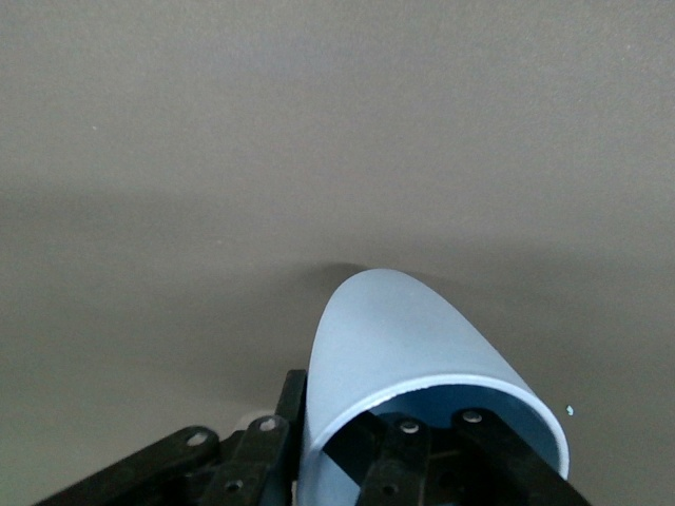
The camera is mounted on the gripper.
- extra depth of the spot at pixel 448,161 over the spot at pixel 342,386: 9.0 cm
- the spot at pixel 448,161 to the spot at pixel 158,98 dist: 15.0 cm
- further back: the spot at pixel 351,104 or the spot at pixel 440,355: the spot at pixel 351,104
- depth reading for the spot at pixel 579,122: 20.3 cm
- d(the spot at pixel 351,104, the spot at pixel 182,116): 8.6 cm
- est. distance the spot at pixel 579,122 to the spot at pixel 342,386: 17.9 cm
- the spot at pixel 182,116 distance from lens: 20.6 cm
